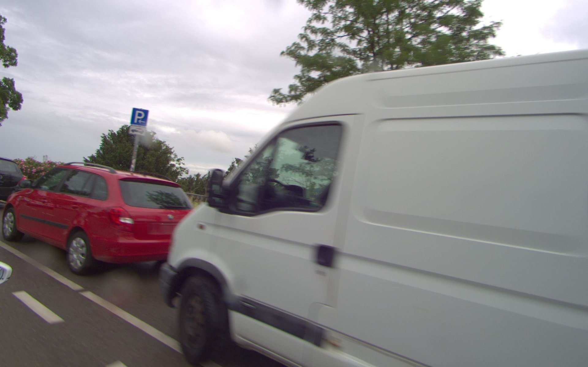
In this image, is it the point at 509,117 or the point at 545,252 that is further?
the point at 509,117

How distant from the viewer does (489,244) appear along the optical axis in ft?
4.94

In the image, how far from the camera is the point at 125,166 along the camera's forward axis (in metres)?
21.7

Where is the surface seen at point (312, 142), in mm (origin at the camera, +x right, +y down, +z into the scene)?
(135, -372, 2342)

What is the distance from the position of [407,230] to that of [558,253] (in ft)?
2.21

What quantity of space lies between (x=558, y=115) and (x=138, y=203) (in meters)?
4.35

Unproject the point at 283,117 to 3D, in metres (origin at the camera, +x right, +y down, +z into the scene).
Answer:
(-0.09, -0.55, 2.33)

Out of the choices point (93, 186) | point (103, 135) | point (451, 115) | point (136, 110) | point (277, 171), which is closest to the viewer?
point (451, 115)

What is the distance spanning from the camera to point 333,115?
7.05ft

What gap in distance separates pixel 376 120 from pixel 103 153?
24224 millimetres

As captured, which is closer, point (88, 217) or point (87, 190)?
point (88, 217)

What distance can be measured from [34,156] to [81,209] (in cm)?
1278

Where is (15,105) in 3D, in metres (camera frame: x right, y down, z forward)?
(-21.61, -6.42, 23.34)

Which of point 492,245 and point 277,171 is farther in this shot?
point 277,171

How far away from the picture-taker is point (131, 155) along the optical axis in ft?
68.6

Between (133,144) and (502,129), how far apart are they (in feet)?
82.0

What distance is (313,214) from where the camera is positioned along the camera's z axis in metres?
2.07

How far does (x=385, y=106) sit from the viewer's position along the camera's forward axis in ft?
6.48

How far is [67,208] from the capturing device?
14.6ft

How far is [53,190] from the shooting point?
16.3ft

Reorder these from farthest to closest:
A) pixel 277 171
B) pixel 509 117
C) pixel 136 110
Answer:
pixel 136 110, pixel 277 171, pixel 509 117

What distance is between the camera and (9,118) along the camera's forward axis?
68.9ft

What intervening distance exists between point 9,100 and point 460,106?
31.6 meters
